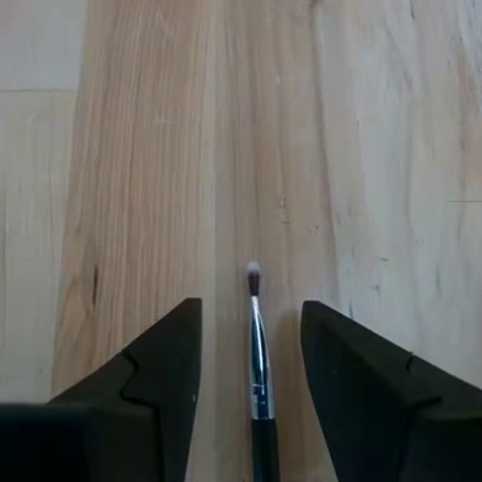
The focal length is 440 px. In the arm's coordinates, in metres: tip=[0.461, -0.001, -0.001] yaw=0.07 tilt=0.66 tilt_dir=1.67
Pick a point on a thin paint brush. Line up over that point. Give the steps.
Thin paint brush: pixel (255, 362)
Going straight down, the gripper lands at: (251, 321)
Offset right in the image ≈ 0.000 m
Offset up in the image ≈ -0.011 m
Image right, in the arm's axes = (cos(yaw), sin(yaw)) = (cos(0.07), sin(0.07)) = (0.998, 0.070)
Image up, in the arm's axes = (-sin(yaw), cos(yaw)) = (-0.070, 0.998)
Move = offset right × image right + offset up × image up = 0.000 × (0.998, 0.070) + (-0.011) × (-0.070, 0.998) = (0.001, -0.011) m
Target = tip + move = (0.461, -0.001) + (0.001, -0.011) = (0.462, -0.012) m
Length of the move = √(0.001² + (-0.011)²) = 0.011 m
Lined up before moving (within 0.02 m)? 0.011 < 0.02, so yes
